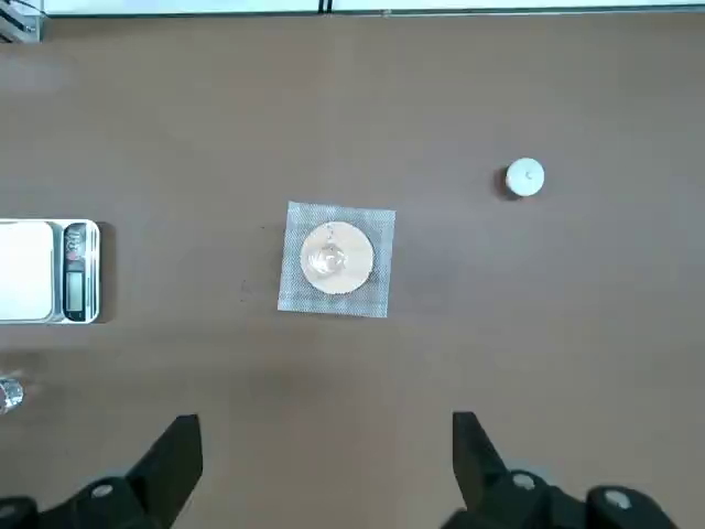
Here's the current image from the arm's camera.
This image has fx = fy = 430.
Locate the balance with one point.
50,272
